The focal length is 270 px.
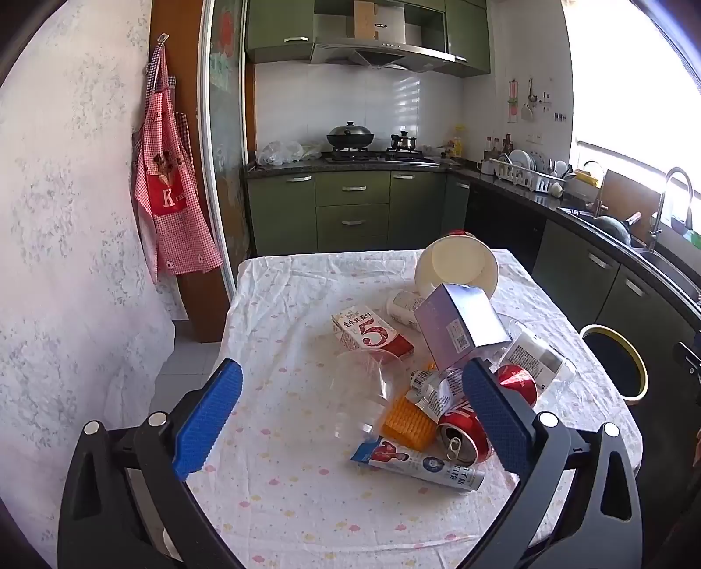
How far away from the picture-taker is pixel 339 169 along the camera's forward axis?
1500mm

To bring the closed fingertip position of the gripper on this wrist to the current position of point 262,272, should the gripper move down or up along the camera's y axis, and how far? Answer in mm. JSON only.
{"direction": "up", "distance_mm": 68}

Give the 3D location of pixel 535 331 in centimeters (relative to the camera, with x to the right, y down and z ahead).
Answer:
(32.2, 7.4, 37.9)

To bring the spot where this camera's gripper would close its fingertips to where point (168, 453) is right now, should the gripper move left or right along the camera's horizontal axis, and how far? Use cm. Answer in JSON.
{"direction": "left", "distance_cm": 4.9}

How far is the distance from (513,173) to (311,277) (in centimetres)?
146.7

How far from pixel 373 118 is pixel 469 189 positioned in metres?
0.993

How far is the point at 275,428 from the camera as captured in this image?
0.259 metres

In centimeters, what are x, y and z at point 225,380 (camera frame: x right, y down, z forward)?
(-4.6, 3.5, 9.1)

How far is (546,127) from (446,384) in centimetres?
186.0

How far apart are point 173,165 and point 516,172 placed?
1727 millimetres

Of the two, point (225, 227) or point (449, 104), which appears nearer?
point (225, 227)

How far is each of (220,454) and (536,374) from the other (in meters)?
0.356

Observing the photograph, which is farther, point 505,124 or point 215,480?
point 505,124

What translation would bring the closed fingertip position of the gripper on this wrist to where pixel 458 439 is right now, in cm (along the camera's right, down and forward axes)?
(10.3, 10.6, 7.8)

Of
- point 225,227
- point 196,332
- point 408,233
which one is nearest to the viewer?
point 225,227

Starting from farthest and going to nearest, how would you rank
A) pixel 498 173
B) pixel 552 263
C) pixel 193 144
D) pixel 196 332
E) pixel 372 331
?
pixel 498 173, pixel 196 332, pixel 552 263, pixel 193 144, pixel 372 331

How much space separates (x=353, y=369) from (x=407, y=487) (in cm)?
16.6

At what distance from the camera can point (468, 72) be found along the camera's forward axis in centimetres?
145.1

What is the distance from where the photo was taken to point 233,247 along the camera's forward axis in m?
1.195

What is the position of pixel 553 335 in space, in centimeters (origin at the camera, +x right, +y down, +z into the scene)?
(36.0, 8.1, 36.7)

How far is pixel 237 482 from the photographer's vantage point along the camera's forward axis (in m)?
0.200

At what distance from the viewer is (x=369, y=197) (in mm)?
1619

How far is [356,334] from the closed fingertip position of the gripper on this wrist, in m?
0.211

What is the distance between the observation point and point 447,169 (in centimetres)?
157.0

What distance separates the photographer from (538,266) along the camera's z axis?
3.198 feet

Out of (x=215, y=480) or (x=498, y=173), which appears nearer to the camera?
(x=215, y=480)

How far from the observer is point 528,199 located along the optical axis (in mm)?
962
